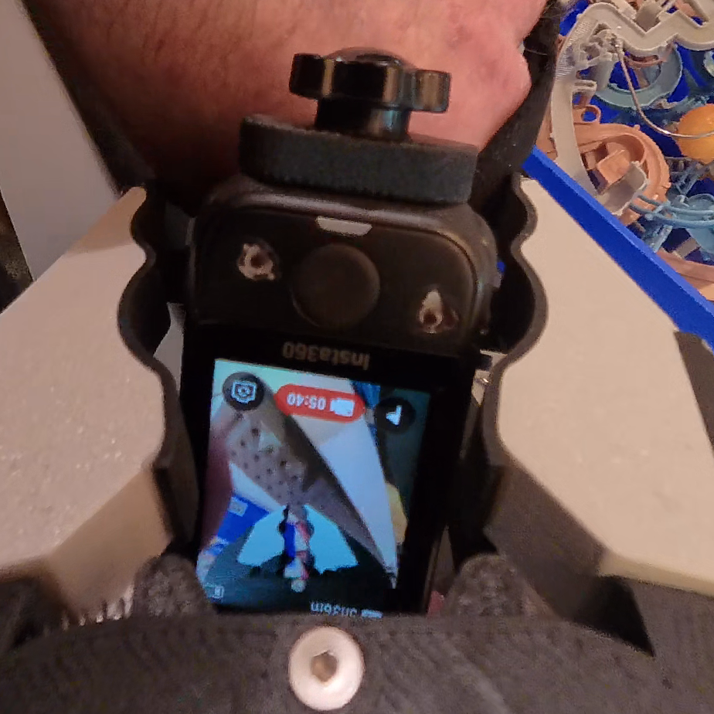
Between the spot at pixel (103, 416) and the spot at pixel (186, 131), the one that comes first in depth is the spot at pixel (103, 416).
From the lens, the spot at pixel (407, 69) is about 89mm away.
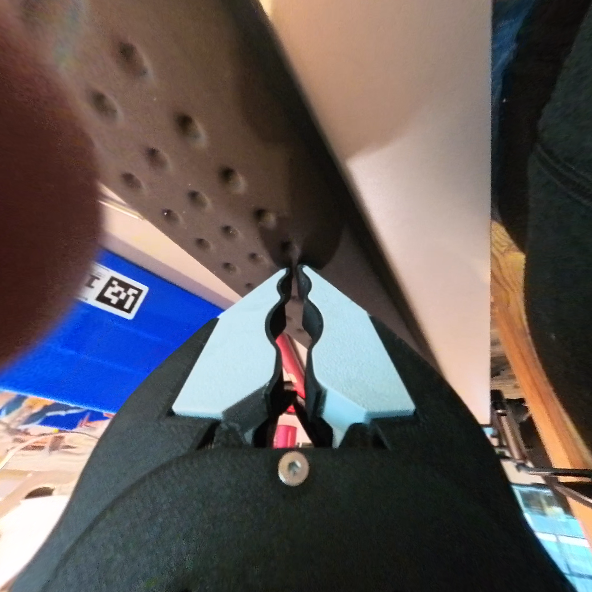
Between the spot at pixel (168, 138) and the spot at pixel (290, 305), the one that comes first in depth is the spot at pixel (168, 138).
From the lens, the spot at pixel (191, 151) is about 100mm away.
